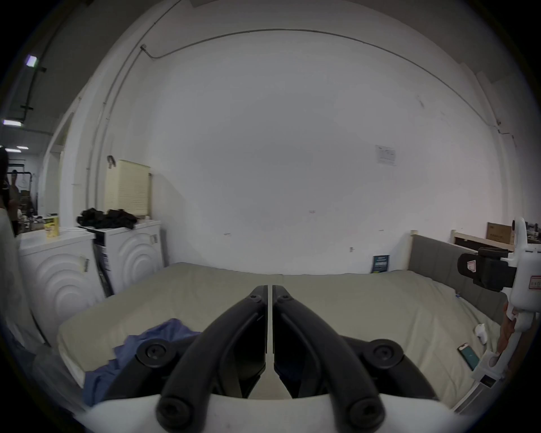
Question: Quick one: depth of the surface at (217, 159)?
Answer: Approximately 1182 mm

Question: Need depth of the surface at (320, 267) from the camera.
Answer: Approximately 1174 mm

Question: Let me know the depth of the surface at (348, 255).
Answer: Approximately 1153 mm

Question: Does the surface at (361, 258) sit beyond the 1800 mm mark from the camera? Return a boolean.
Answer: False

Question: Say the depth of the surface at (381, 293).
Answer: Approximately 746 mm

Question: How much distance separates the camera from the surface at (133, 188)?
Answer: Approximately 1006 mm

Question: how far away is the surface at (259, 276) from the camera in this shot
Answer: Approximately 1076 mm

